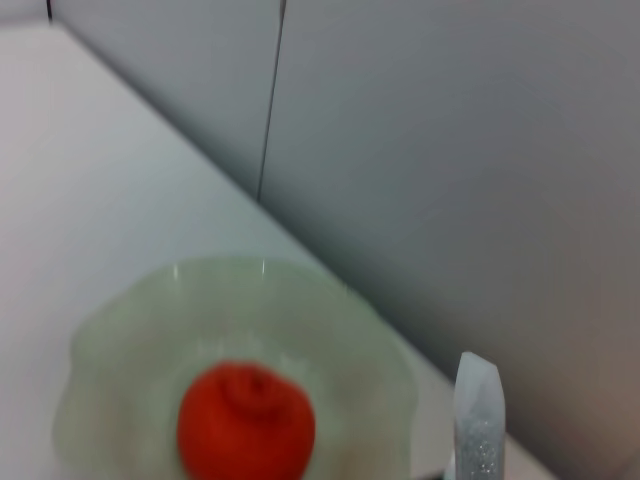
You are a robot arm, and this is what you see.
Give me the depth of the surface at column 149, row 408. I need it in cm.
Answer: 39.9 cm
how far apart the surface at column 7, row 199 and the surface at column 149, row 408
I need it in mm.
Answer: 251 mm
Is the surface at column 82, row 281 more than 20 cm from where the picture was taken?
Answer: Yep
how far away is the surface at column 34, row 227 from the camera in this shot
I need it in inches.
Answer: 20.0 in
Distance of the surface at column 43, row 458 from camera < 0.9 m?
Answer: Yep
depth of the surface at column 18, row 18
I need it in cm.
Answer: 76.0 cm
